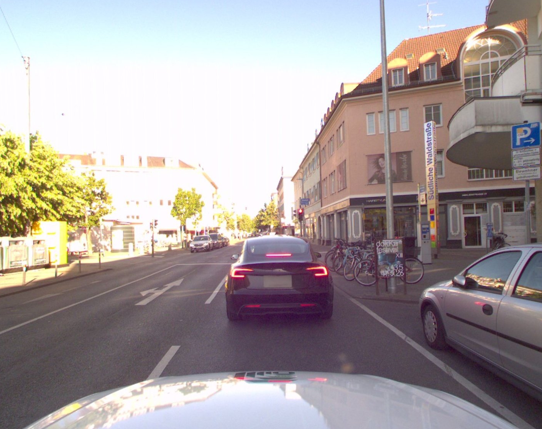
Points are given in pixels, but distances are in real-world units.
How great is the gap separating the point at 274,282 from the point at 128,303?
420 cm

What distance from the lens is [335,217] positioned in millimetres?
32678

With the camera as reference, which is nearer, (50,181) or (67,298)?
(67,298)

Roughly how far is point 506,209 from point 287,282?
2389 centimetres

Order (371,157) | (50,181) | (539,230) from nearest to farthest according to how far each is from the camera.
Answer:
(539,230) < (50,181) < (371,157)

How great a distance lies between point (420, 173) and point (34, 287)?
2355cm

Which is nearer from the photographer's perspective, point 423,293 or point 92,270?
point 423,293

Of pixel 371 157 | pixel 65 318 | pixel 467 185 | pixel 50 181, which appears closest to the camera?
pixel 65 318

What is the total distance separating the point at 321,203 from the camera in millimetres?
39969

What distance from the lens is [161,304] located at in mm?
7873

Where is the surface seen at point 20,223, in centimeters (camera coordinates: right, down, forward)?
(-1222, 45, 1769)

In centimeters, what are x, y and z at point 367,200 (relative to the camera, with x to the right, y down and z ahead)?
(692, -99, 2710)

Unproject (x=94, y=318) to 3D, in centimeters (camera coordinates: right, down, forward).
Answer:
(-332, 193, 678)

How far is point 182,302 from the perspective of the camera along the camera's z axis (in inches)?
326

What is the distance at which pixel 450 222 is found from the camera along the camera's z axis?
25390 mm

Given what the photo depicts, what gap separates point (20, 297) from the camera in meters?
10.3

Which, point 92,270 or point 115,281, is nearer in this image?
point 115,281

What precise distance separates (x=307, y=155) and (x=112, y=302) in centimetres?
4099

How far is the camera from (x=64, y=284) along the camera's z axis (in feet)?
43.3

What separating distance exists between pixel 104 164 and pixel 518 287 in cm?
8495

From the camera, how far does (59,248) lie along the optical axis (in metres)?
19.2

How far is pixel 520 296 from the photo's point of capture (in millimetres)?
3204

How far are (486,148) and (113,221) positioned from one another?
4065cm
